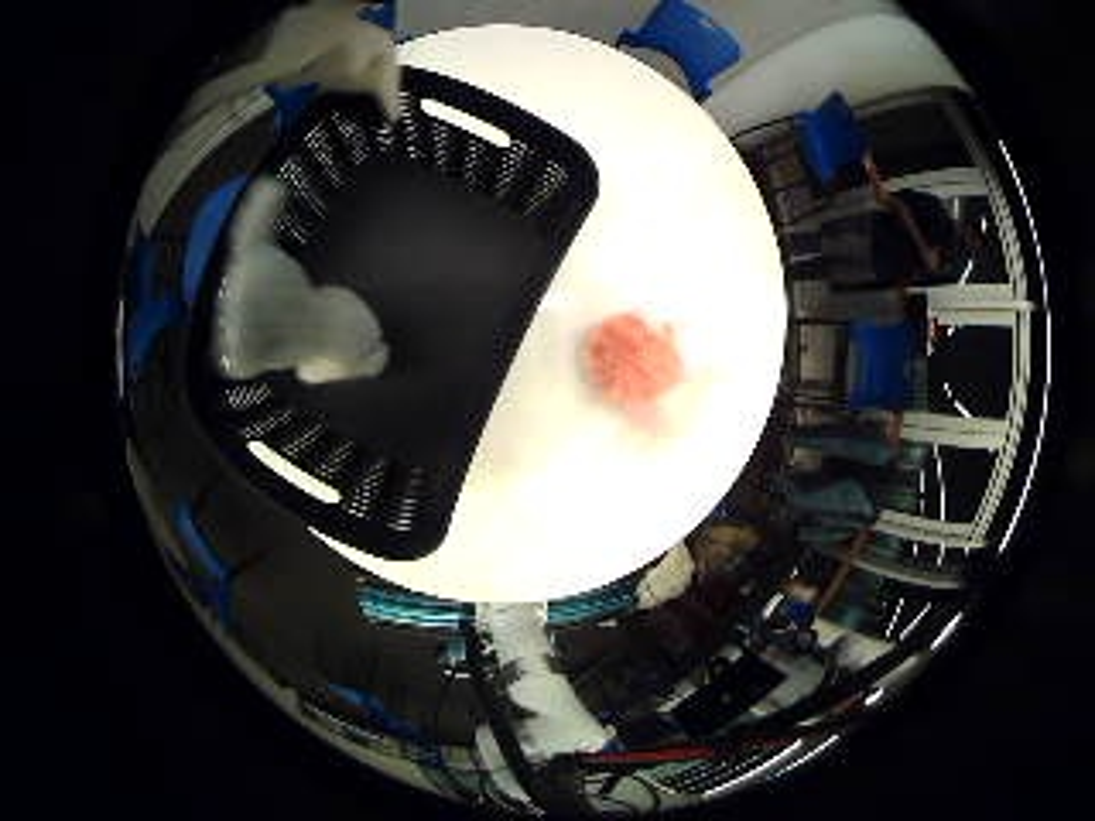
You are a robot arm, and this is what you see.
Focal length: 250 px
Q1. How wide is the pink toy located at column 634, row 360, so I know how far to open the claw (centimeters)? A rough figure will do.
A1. 11 centimeters.

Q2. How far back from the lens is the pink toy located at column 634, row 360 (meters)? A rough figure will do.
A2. 0.26 meters.

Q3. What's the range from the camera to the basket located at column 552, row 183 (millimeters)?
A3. 224 millimeters.

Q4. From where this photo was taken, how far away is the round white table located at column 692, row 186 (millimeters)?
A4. 397 millimeters.

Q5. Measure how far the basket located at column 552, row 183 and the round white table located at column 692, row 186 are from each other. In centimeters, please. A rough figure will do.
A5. 32 centimeters.

